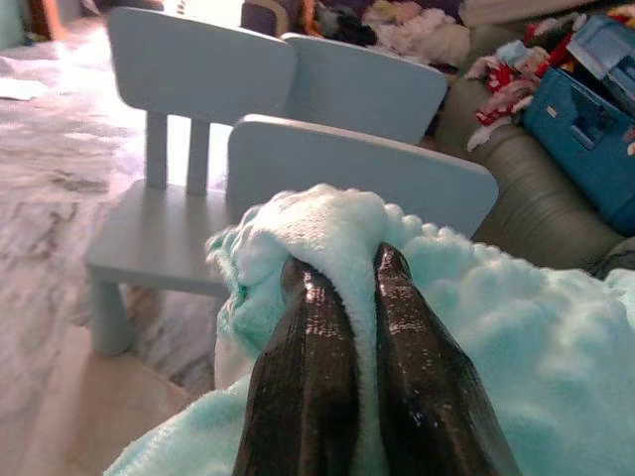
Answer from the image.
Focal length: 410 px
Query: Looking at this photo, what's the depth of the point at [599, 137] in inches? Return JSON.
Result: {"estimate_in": 36.7}
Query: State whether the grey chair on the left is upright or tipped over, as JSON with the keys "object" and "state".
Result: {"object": "grey chair on the left", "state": "upright"}
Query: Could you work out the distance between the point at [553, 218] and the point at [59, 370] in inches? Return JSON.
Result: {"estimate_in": 45.6}
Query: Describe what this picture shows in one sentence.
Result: A gripper with two dark fingers holds a fluffy mint-green cloth in front of small grey chairs, with a couch, a blue container and piled items behind them.
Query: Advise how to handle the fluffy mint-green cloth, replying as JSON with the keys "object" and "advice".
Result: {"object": "fluffy mint-green cloth", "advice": "Pinch a fold firmly between the fingers, lift it slowly, and keep the loose part from snagging on the chairs."}
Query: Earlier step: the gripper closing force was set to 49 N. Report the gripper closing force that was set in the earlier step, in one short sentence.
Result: The gripper closing force was set to 49 N.
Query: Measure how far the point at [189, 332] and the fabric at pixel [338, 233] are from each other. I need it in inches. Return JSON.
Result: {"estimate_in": 38.9}
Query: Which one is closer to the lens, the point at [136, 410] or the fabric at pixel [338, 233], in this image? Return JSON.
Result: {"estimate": "fabric at pixel [338, 233]"}
